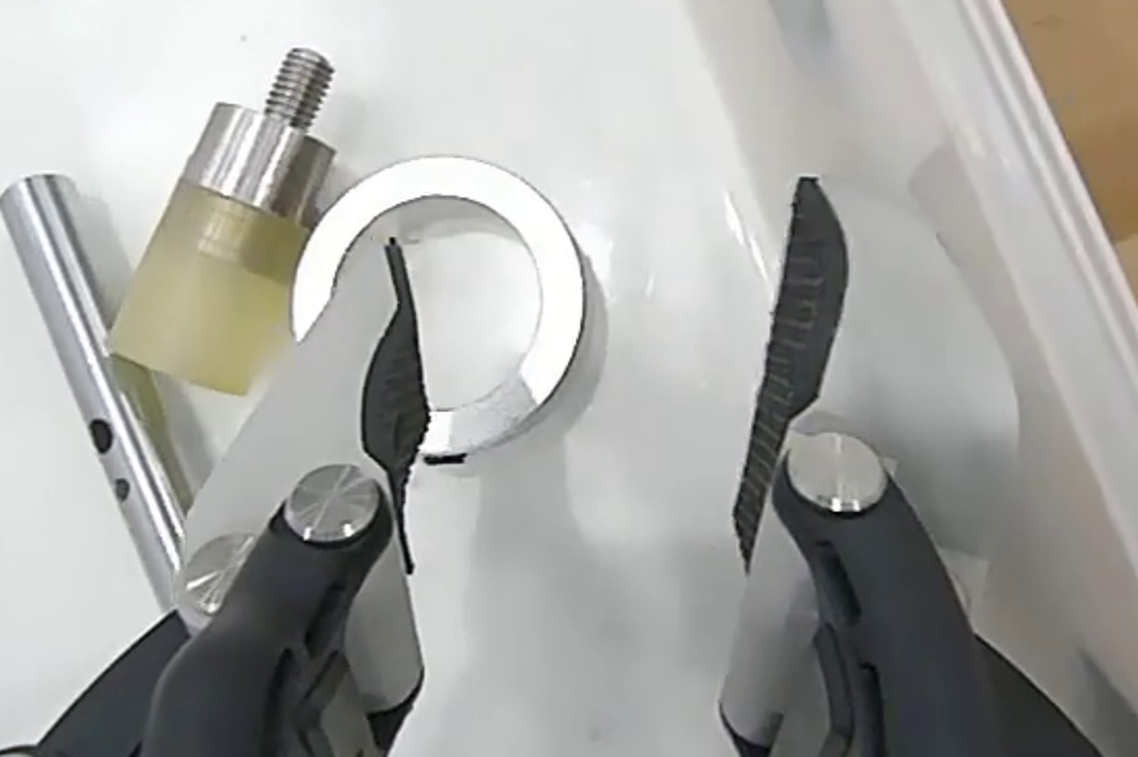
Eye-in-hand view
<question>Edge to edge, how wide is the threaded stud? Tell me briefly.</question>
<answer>Somewhere near 2 cm.</answer>
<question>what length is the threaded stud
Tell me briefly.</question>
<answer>I make the threaded stud about 6 cm.</answer>
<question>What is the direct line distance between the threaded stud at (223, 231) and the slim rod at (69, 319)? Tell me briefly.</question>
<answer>Roughly 4 cm in a straight line.</answer>
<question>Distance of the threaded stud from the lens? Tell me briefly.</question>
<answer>The threaded stud sits about 17 cm away.</answer>
